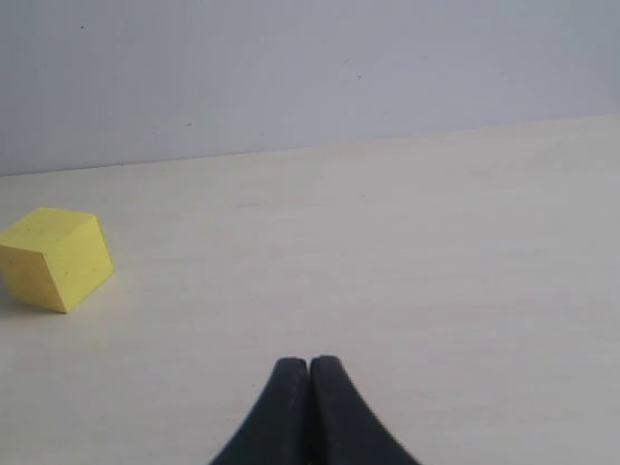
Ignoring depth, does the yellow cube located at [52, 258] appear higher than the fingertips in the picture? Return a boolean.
True.
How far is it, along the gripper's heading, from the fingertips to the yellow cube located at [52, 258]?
Approx. 29.4 cm.
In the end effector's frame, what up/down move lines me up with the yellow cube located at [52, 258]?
8.4 cm down.
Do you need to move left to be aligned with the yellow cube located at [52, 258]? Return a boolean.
True
